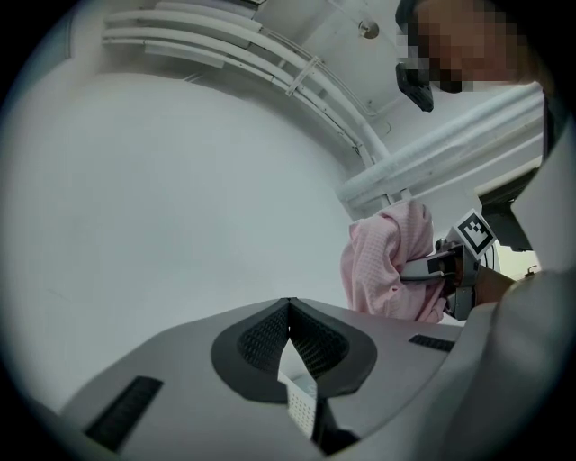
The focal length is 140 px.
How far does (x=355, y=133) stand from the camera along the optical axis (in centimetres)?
124.8

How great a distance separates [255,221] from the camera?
0.626 m

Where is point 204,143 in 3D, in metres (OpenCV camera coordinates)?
(-0.429, -0.460, 0.569)

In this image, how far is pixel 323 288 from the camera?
0.753m

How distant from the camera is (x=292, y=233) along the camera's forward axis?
2.401 feet

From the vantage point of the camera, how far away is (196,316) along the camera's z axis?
1.246 ft

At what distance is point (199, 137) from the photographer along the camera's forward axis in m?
0.558

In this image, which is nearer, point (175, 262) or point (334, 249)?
point (175, 262)

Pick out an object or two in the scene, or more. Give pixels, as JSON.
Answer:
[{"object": "pink cloth", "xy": [386, 271]}]

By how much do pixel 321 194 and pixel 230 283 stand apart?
0.871 meters

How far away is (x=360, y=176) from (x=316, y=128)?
981mm

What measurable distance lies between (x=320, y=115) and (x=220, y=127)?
989mm

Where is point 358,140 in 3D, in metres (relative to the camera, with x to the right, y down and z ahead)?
(0.805, -1.038, 1.256)

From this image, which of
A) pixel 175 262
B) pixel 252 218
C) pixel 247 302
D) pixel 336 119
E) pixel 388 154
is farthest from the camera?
pixel 336 119

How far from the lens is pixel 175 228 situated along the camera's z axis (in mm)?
422

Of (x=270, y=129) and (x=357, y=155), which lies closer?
(x=270, y=129)

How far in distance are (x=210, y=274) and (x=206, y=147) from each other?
0.618 meters

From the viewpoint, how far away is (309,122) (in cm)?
137.7
